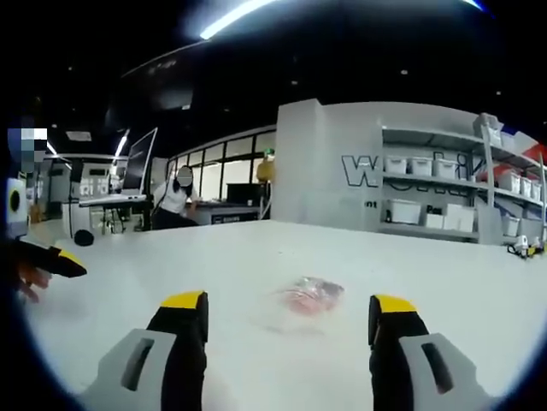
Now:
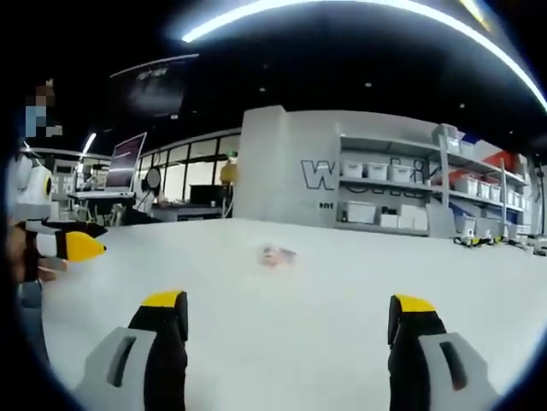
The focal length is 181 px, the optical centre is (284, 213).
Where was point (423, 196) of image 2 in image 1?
[467, 194]
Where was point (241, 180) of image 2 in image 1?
[279, 178]
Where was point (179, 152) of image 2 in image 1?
[214, 151]
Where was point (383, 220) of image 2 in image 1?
[428, 220]
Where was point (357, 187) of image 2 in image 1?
[401, 184]
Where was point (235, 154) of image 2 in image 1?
[272, 151]
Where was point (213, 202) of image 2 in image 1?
[250, 201]
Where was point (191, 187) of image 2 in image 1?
[228, 185]
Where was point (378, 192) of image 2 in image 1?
[422, 189]
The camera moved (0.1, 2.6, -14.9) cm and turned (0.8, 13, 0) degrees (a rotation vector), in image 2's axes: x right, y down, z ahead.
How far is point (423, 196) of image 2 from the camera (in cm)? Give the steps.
In image 1: (467, 194)
Lens distortion: too large to triangulate
Estimated depth: about 242.0 cm
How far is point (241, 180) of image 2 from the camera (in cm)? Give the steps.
In image 1: (279, 178)
Lens distortion: small
Corrected for the turn = (279, 178) rotated by (-0.8, -13, 0) degrees = (237, 180)
Shift in x = 237 - 241 = -4 px, too small to triangulate
Estimated depth: about 304.9 cm
